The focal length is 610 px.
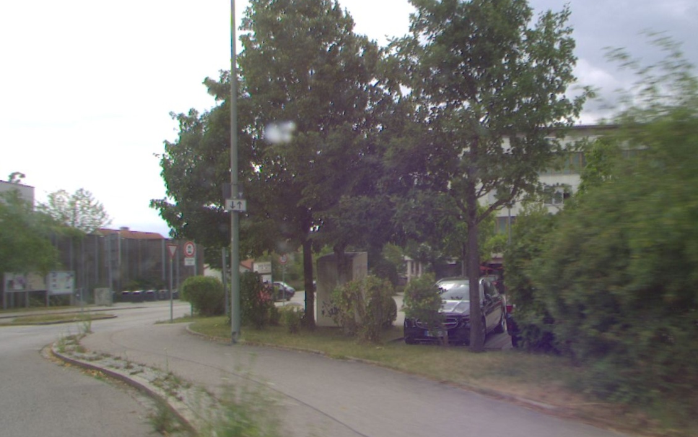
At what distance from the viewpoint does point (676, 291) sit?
15.3ft

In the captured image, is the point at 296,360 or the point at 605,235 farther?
the point at 296,360

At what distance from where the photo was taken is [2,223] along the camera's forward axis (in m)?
38.1

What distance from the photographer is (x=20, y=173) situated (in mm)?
57510

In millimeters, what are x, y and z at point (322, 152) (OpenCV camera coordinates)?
(-503, -1270, 12603)

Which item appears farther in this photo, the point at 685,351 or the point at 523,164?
the point at 523,164

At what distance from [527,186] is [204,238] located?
9.09m

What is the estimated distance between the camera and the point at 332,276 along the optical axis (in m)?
17.5

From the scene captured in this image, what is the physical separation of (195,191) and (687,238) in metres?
12.9

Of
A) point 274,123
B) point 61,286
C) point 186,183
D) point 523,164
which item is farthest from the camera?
point 61,286

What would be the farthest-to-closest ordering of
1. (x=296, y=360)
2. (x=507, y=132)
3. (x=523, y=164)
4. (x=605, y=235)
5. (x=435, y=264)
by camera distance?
(x=435, y=264)
(x=523, y=164)
(x=507, y=132)
(x=296, y=360)
(x=605, y=235)

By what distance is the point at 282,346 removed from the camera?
1130 centimetres

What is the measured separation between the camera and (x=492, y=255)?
55.4 metres

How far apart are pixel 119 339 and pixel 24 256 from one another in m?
27.1

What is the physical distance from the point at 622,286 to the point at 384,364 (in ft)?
13.3

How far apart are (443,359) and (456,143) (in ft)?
20.1

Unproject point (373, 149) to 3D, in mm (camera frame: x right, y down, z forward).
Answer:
(558, -1460, 13483)

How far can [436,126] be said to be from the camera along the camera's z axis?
1219 cm

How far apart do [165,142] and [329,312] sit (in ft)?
20.1

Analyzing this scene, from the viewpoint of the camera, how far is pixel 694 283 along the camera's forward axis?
4.78 m

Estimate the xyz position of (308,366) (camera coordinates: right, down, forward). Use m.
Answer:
(-0.58, 2.07, 8.86)

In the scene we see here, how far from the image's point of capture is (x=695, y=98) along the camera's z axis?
13.7 feet

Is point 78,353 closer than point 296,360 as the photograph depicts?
No
